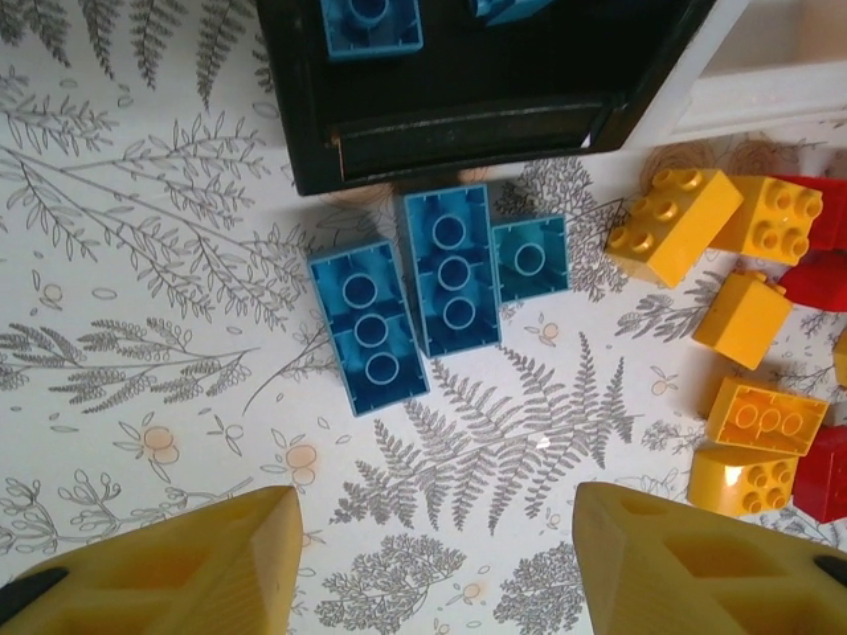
Counting pixel rows from the top of the image, which of the blue brick at 357,281 or the orange plastic brick at 755,416 has the lower row index? Format: JSON
Answer:
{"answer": "the blue brick"}
In standard image pixel coordinates, would the check x(the blue brick at 357,281) < x(the orange plastic brick at 755,416) pass? Format: JSON
Answer:
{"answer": "yes"}
Would the orange plastic brick at 755,416 have to move rightward in the image to sit directly above or below the blue brick at 357,281? Format: JSON
Answer:
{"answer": "no"}
Turn the image upside down: which of the blue brick at 357,281 or the orange plastic brick at 755,416 would now appear lower? Format: JSON
Answer:
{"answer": "the blue brick"}
